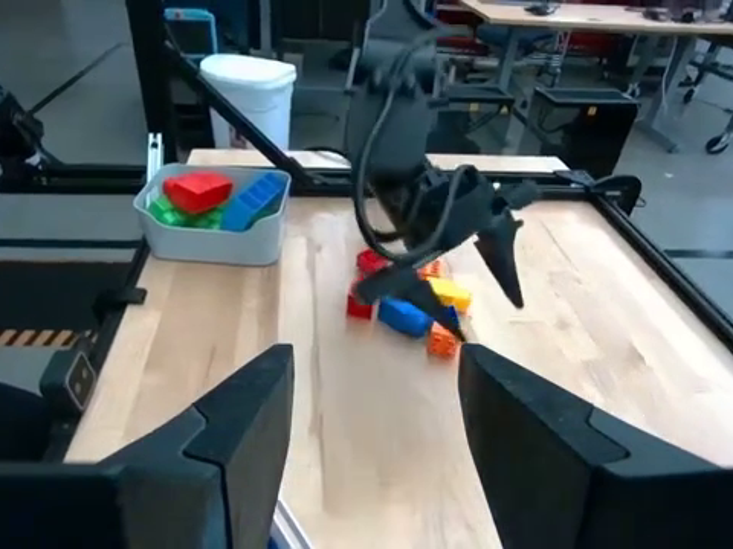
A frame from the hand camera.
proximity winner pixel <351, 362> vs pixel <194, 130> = Pixel <351, 362>.
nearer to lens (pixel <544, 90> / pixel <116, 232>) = Pixel <116, 232>.
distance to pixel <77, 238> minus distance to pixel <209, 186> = 147 cm.
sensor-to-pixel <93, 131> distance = 296 cm.
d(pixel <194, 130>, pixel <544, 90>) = 175 cm.
